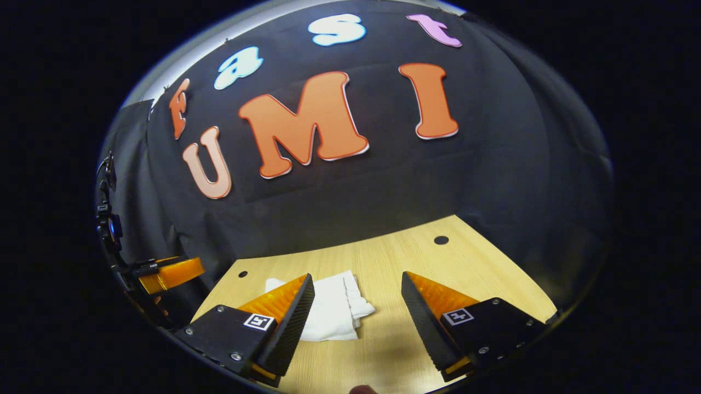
Q1. Which of the point at (279, 132) and the point at (253, 180) is at the front, depth-wise?
A1. point at (279, 132)

Q2. How far away from the viewer does the point at (312, 94) sit (inches)? Leave out the unit.
A2. 16.0

Q3. the depth at the point at (497, 241) (inches)? Leave out the unit.
A3. 21.9

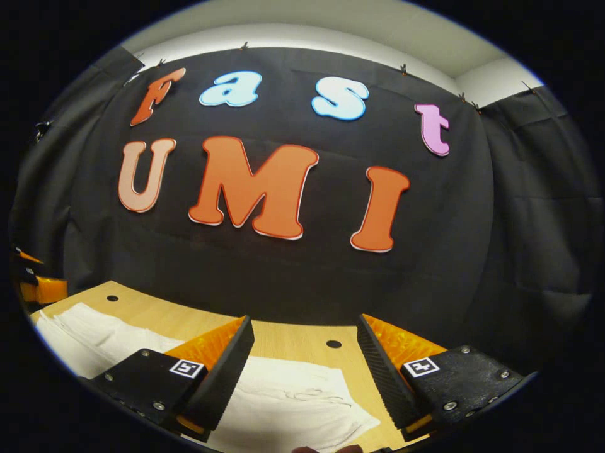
Q4. How far away from the viewer does the point at (155, 122) sit (inches)? Leave out the unit.
A4. 19.4

Q5. the depth at the point at (224, 278) (inches)? Leave out the unit.
A5. 24.5

